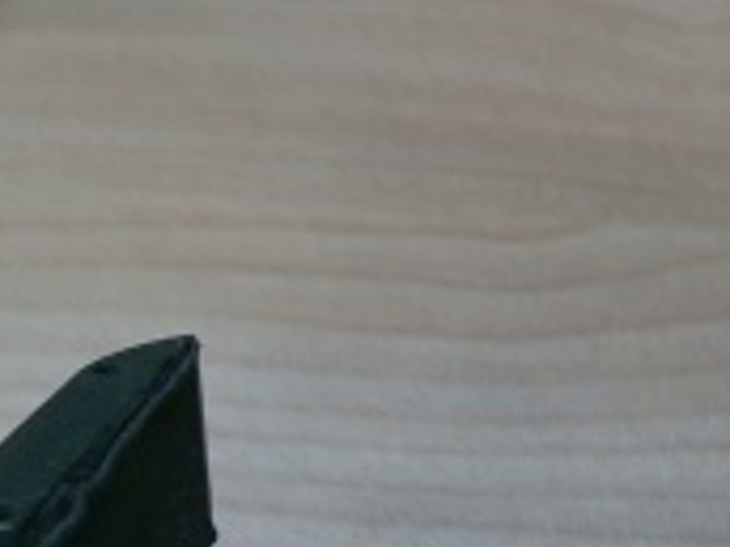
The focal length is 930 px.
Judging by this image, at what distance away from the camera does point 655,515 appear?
0.117 m

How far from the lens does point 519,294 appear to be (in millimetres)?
140

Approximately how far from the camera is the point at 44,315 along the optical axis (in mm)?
154

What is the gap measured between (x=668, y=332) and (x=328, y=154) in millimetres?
66

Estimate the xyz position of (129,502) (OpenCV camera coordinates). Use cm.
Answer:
(-1.9, 1.9, 7.7)

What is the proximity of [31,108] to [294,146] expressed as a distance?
54mm

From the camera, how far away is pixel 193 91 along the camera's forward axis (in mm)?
178

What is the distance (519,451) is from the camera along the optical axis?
4.94 inches

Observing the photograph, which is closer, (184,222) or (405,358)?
(405,358)

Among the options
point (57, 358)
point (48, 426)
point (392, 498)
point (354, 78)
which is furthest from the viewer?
point (354, 78)

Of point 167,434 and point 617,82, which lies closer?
point 167,434

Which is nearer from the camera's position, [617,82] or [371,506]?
[371,506]

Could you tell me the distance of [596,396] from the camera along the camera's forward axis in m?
0.128

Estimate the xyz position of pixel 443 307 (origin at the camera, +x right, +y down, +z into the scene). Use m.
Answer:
(0.012, 0.005, 0.141)

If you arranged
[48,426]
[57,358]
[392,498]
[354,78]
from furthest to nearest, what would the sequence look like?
1. [354,78]
2. [57,358]
3. [392,498]
4. [48,426]

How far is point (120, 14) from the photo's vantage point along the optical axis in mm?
195

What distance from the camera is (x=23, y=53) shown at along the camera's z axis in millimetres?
193

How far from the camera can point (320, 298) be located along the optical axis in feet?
0.479

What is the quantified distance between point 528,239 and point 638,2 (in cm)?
5.8

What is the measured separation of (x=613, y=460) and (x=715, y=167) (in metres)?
0.055

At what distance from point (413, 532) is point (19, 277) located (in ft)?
0.265

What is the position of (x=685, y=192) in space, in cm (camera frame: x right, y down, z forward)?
(5.2, -1.3, 14.5)
